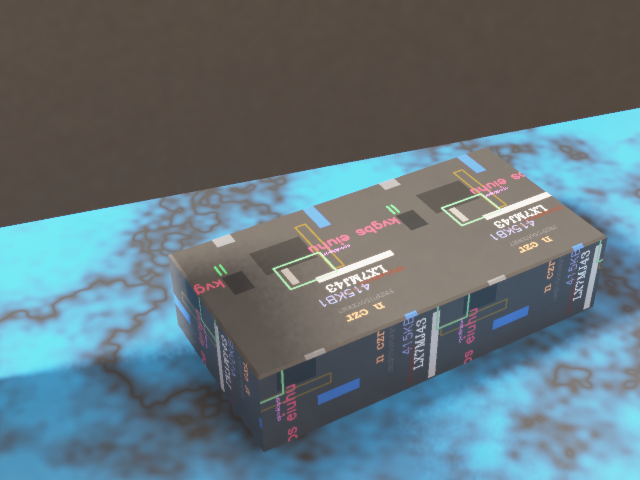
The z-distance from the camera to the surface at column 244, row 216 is 40 centimeters.
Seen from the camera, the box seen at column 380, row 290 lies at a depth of 31 centimeters.
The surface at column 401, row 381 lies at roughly 31 centimeters from the camera.
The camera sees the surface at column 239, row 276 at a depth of 31 centimeters.
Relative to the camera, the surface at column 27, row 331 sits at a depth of 34 centimeters.
